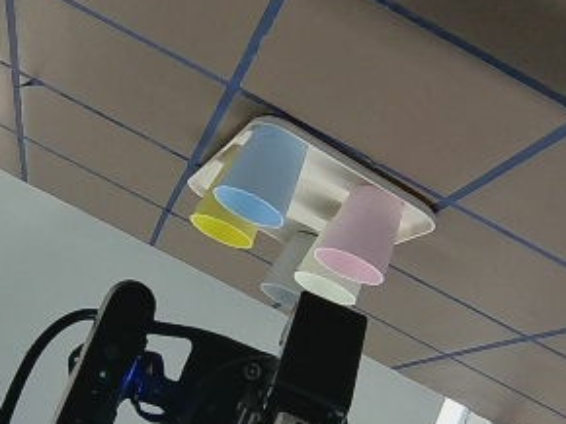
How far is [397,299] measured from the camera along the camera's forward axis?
124.6 centimetres

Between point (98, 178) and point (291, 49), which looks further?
point (98, 178)

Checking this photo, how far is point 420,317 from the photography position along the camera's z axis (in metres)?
1.28

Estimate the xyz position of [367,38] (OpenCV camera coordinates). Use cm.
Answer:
(6.3, -13.1, 71.1)

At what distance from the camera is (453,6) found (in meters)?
0.64

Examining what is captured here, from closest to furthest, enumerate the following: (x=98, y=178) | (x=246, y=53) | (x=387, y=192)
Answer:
(x=246, y=53), (x=387, y=192), (x=98, y=178)

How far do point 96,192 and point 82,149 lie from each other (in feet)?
0.55

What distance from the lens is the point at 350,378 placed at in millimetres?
315

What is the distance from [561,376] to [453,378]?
26.3cm

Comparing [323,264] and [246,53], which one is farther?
[323,264]

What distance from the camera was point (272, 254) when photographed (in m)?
1.31

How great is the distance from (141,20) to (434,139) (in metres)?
0.28

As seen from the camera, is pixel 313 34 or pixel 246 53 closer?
pixel 313 34

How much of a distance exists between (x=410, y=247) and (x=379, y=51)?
0.38 meters

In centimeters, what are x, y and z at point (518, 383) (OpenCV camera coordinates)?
(35.0, 25.8, 137.4)

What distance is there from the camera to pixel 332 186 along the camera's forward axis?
3.232ft

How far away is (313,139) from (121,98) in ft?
0.81

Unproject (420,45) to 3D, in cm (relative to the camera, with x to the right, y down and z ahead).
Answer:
(10.0, -12.1, 69.4)

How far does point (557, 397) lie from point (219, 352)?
106.3cm

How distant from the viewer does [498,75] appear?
68.7cm

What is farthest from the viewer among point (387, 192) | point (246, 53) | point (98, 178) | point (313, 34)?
point (98, 178)

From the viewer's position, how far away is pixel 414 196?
3.028 ft

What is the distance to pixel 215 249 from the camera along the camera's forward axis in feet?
4.60
